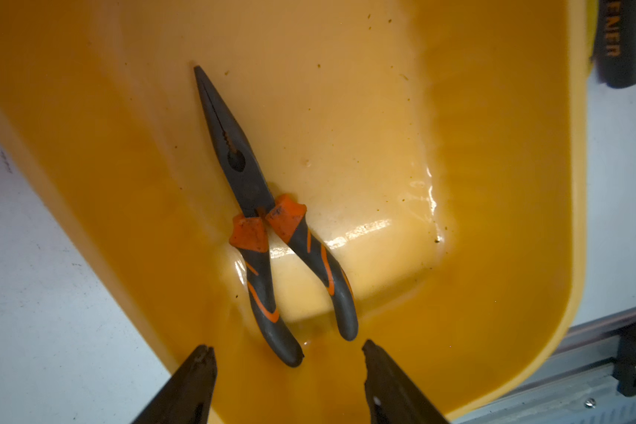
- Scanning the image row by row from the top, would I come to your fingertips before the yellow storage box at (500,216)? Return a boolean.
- False.
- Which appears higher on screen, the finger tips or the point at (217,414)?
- The finger tips.
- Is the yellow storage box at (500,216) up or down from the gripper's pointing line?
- Up.
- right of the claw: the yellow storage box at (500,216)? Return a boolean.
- true
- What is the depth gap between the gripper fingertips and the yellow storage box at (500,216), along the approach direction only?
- Approx. 4.4 centimetres.
